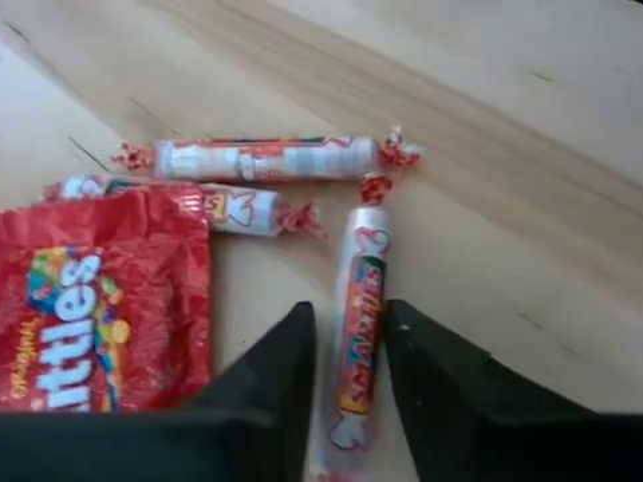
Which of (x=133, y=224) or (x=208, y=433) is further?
(x=133, y=224)

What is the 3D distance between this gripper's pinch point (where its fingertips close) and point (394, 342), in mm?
16

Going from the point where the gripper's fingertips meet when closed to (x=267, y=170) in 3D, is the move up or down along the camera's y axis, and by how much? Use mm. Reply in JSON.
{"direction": "up", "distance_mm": 39}

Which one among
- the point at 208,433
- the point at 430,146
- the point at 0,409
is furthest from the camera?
the point at 430,146

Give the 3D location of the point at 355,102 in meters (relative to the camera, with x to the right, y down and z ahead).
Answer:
(0.010, -0.043, 0.135)

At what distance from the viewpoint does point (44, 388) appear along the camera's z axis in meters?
0.101

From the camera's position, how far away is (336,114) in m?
0.134

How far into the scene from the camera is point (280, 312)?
111mm

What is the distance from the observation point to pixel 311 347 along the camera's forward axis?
0.085m

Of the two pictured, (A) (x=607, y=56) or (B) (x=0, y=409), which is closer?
(B) (x=0, y=409)

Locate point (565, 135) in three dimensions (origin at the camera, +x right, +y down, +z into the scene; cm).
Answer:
(6.9, -3.0, 12.4)

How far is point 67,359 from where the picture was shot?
4.04 inches

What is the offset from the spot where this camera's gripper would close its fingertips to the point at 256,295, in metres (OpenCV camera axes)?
(-0.025, -0.006, 0.004)

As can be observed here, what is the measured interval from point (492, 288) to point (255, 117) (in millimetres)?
86

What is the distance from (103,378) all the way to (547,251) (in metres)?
0.114

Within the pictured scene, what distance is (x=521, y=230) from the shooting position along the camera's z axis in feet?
0.377

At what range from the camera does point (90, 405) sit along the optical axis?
0.098 metres

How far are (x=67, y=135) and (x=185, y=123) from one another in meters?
0.040

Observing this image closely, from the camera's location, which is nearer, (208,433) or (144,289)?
(208,433)

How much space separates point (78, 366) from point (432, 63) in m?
0.132

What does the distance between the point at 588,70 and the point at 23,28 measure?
0.199m

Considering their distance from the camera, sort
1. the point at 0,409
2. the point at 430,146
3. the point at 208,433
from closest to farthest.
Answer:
the point at 208,433 → the point at 0,409 → the point at 430,146

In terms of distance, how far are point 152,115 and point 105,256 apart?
0.054 meters

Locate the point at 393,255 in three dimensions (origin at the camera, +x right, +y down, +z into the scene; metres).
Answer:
(0.019, 0.004, 0.115)

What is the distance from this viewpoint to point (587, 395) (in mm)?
99

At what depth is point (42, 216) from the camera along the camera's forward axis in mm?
116

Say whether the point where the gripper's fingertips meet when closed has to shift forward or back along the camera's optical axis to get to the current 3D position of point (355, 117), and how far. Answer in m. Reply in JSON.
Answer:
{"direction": "forward", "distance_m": 0.023}
